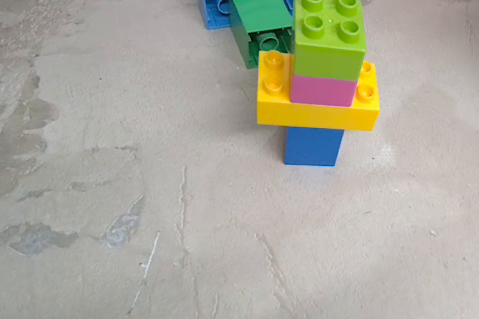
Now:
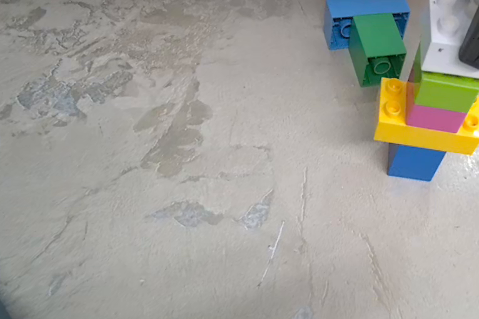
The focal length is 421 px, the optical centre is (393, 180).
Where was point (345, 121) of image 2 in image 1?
[231, 108]
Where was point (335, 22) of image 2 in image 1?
out of view
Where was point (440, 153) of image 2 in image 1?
[339, 132]
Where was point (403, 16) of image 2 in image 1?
out of view
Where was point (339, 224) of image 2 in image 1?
[229, 227]
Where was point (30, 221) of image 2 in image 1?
out of view
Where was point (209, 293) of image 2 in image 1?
out of view
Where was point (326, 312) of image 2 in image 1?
out of view
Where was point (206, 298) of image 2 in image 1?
out of view
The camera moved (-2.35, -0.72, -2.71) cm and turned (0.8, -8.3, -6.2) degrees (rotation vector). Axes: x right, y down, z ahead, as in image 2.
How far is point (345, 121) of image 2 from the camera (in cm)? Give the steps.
Match in image 1: (231, 108)
Lens distortion: small
With the camera's turn undone = (231, 108) rotated by (-0.8, 8.3, 6.2) degrees = (306, 104)
Parallax in x = 306 - 345 = -39 px
Pixels from centre = 306 - 393 = -87 px
Depth = (focal length · move right - pixels from centre · move ahead) / parallax = (421 · (-2.35) - (-87) · (-2.71)) / (-39) = (-989.35 - 235.77) / (-39) = -1225.12 / (-39) = 31.4 cm
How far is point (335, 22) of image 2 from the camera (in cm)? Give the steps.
Match in image 1: out of view, so can't triangulate
Estimated depth ≈ 31.9 cm
